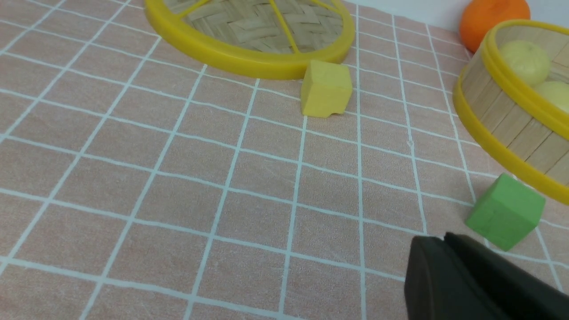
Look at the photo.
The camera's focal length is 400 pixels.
Operator: Ignore everything else; how wide is the yellow cube at [326, 94]? Tell me briefly.
Robot: Around 44 mm across.
Operator: Which would the camera see as farther away: the yellow cube at [326, 94] or the flat woven lid at [266, 22]? Answer in a sentence.
Robot: I'd go with the flat woven lid.
Operator: Does the green cube at [504, 215] or the steamer basket at [502, 146] sit farther from the camera? Tell me briefly.
Robot: Probably the steamer basket.
